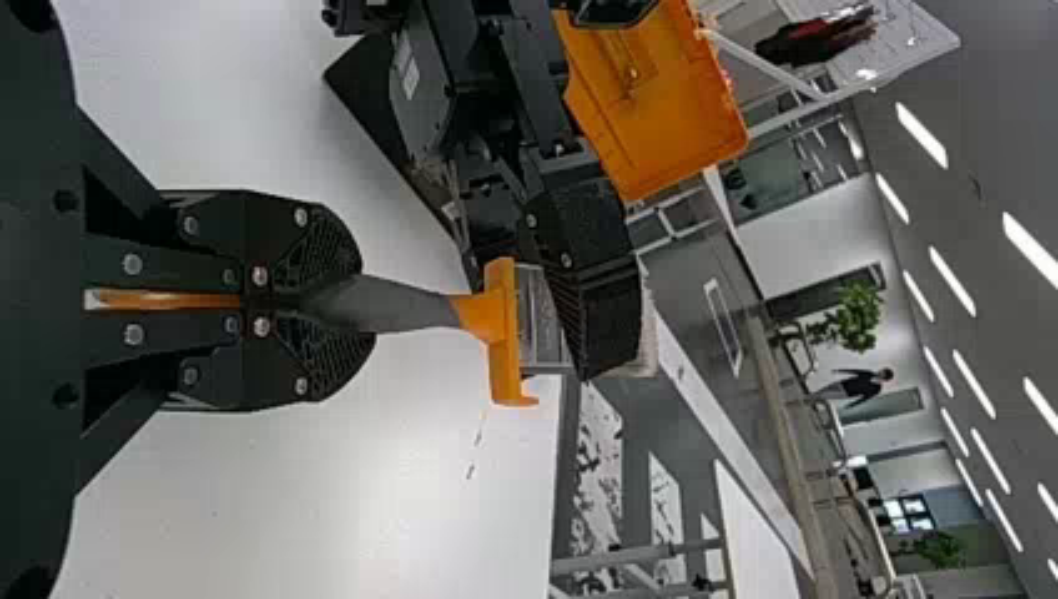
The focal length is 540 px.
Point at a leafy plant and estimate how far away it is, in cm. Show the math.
Pixel: (847, 328)
Edges: (839, 343), (852, 284)
Size in pixels = √((852 - 839)² + (343 - 284)²) = 60 px
Physical size ≈ 75.3 cm
Distance from the camera = focal length × physical size / size in pixels = 540 × 75.3 / 60 = 677.7 cm
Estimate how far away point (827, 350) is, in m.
7.026
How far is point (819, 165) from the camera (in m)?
6.399
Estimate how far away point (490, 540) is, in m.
0.490
